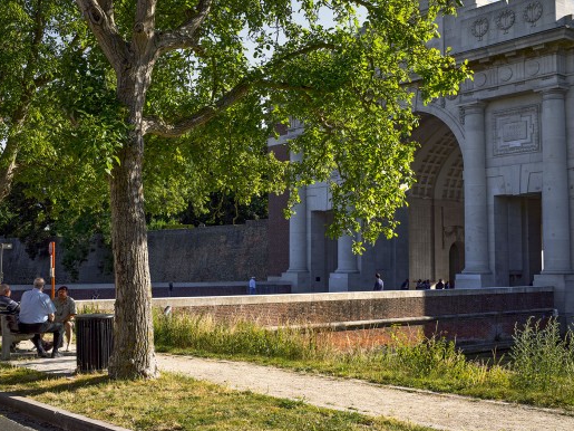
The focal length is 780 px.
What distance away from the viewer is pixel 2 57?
16.2m

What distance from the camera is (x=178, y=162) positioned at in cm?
1588

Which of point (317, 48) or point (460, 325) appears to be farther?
point (460, 325)

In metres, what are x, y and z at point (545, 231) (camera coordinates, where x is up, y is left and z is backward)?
(-0.65, -10.44, -31.82)

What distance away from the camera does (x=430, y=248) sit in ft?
142

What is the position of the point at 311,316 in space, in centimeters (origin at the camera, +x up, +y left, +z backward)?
(-285, -69, -2222)

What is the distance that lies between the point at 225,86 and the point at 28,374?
6.28m

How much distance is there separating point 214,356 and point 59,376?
11.9 ft

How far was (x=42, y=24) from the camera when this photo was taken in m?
17.3

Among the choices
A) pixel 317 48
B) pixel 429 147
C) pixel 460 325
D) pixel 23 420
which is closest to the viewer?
pixel 23 420

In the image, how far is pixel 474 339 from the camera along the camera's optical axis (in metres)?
27.7

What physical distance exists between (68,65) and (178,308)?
8459 millimetres

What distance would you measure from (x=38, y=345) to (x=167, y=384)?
4938mm

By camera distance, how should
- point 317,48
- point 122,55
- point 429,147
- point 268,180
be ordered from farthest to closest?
1. point 429,147
2. point 268,180
3. point 317,48
4. point 122,55

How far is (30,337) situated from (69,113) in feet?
17.3

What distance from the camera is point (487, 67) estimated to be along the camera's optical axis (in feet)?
110

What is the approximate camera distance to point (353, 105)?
13609 millimetres

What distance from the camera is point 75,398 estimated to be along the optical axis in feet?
32.9

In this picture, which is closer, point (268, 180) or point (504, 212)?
point (268, 180)

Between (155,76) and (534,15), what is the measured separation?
71.1 feet

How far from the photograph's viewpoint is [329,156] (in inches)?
579

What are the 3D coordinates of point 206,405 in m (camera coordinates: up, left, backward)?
(-2.25, 0.95, -9.28)

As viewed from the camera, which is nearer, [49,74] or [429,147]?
[49,74]
